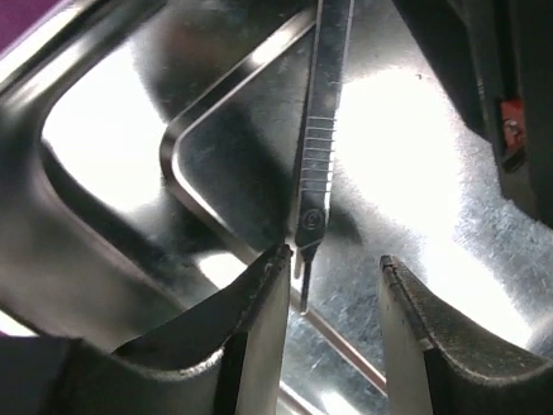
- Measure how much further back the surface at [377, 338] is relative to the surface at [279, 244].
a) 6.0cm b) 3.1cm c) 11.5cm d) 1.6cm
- b)
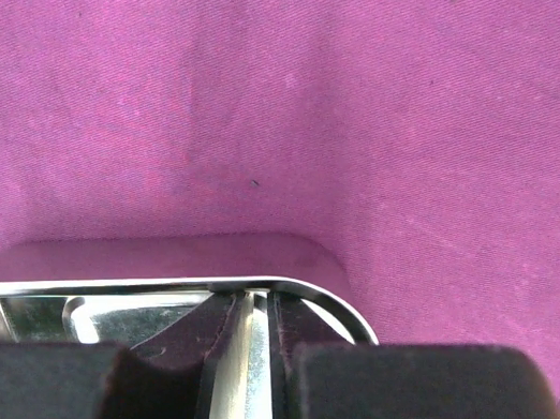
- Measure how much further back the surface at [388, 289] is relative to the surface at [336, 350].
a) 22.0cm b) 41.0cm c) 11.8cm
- c)
